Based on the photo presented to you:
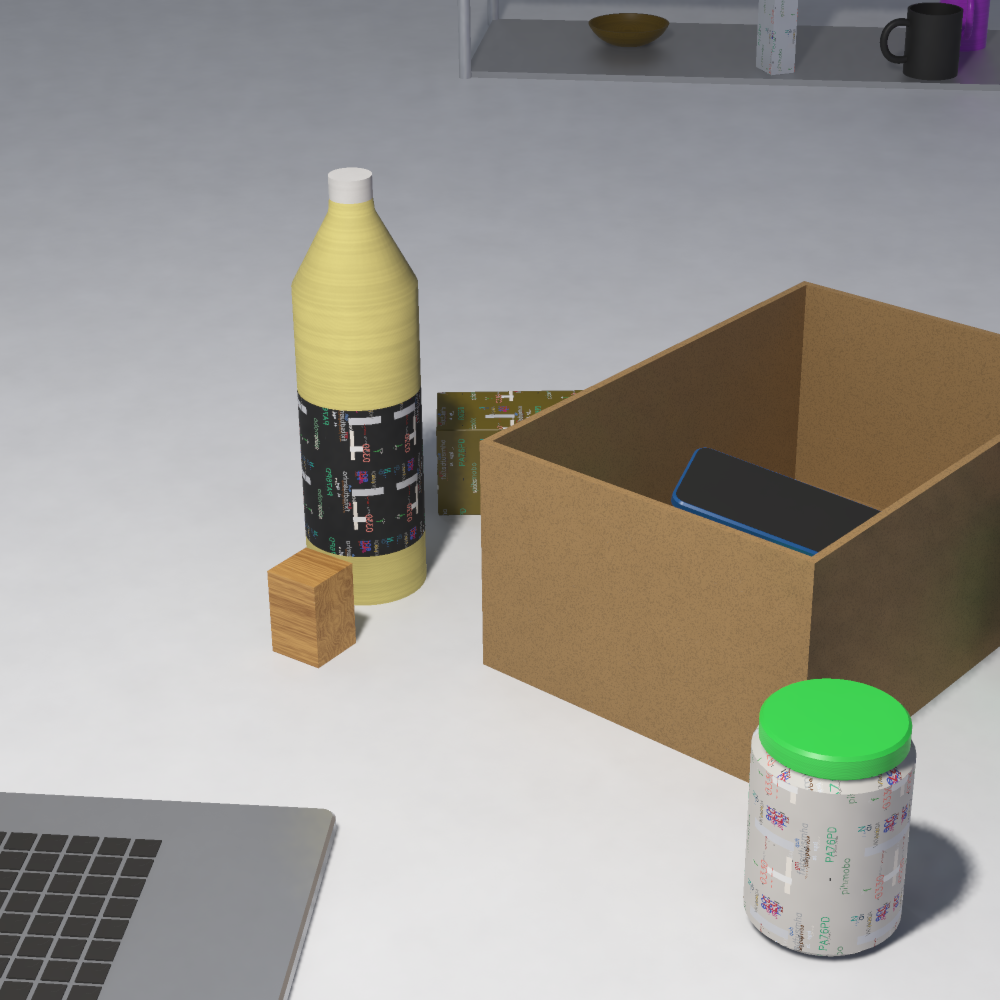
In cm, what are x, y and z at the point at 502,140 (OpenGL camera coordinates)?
(0.3, 43.3, -253.2)

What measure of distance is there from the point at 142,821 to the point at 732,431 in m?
0.57

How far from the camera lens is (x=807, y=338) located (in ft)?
5.38

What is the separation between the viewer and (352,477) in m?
1.48

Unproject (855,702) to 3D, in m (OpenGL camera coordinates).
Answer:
(0.196, -0.111, -1.156)

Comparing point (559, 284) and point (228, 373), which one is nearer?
point (228, 373)

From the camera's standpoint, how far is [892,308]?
1.58m

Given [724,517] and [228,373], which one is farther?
[228,373]

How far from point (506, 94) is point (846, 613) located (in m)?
1.57

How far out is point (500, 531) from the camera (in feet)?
4.56

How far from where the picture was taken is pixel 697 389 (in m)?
1.55

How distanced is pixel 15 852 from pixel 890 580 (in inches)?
21.85

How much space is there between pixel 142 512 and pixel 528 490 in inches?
16.80

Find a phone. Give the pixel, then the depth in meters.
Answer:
(765, 503), 1.446 meters

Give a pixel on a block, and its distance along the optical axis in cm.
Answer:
(312, 607), 142.7 cm

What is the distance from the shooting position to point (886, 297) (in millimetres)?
2059

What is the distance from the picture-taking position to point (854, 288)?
2082mm

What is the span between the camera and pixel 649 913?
47.40 inches
